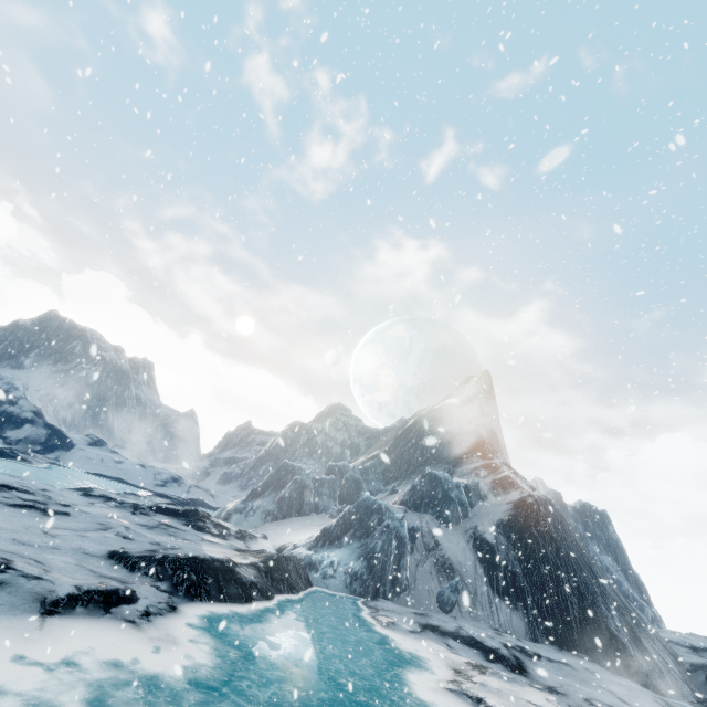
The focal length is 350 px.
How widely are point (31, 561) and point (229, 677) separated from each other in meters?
6.33

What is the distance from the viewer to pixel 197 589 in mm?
11898

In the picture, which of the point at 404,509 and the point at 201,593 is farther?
the point at 404,509

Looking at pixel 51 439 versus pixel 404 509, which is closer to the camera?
pixel 404 509

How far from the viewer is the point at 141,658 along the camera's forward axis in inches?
297

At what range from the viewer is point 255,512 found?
110ft

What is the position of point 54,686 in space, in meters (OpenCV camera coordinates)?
(-5.12, 5.70, 6.05)

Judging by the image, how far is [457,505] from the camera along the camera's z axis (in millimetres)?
31406

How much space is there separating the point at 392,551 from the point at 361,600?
4386 millimetres

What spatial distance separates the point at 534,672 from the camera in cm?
1538

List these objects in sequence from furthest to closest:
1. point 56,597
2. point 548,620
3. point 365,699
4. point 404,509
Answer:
point 404,509 → point 548,620 → point 365,699 → point 56,597

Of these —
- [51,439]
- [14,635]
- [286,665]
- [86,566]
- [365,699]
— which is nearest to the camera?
[14,635]

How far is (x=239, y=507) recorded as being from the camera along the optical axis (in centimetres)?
3278

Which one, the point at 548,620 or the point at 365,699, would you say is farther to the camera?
the point at 548,620

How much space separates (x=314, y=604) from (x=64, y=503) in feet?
44.0

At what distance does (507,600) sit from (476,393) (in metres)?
39.0

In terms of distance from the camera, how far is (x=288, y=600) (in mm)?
15719

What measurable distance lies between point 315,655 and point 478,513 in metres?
25.0

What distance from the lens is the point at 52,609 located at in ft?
25.9

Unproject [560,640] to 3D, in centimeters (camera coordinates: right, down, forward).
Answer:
(1317, 1822, 2247)

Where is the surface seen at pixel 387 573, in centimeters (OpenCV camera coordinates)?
(217, 1422, 2281)

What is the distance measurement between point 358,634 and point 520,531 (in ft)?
64.8

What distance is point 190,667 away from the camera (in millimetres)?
7828
